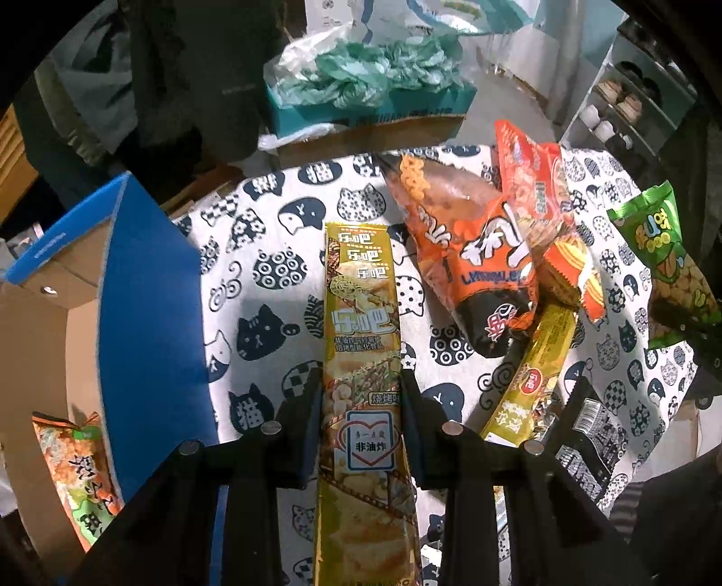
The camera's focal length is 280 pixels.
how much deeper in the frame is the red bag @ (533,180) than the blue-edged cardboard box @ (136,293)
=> 107 mm
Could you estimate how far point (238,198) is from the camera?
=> 211 mm
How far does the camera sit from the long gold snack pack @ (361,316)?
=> 132 mm
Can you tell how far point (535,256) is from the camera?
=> 158 mm
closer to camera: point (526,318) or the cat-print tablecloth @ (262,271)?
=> point (526,318)
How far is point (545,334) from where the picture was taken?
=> 172 mm
